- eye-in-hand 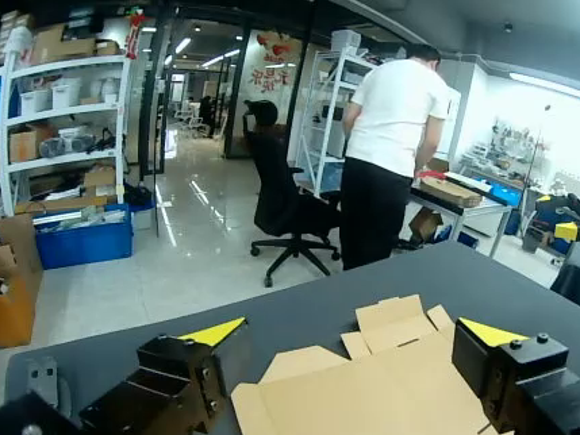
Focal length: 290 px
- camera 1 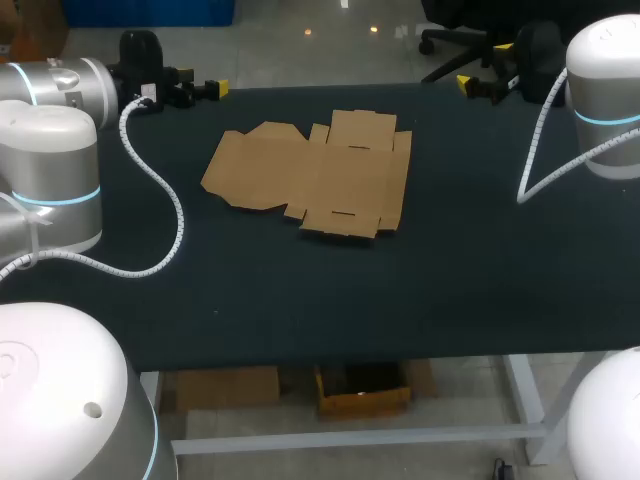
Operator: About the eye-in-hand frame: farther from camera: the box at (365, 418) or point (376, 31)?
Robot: Point (376, 31)
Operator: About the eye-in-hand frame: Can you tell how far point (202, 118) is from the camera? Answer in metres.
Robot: Around 5.10 m
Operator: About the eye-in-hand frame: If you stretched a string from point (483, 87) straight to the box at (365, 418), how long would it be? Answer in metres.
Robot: Around 5.18 m
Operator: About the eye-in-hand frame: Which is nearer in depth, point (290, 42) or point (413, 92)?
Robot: Point (413, 92)
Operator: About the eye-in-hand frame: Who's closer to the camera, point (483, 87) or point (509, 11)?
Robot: Point (509, 11)
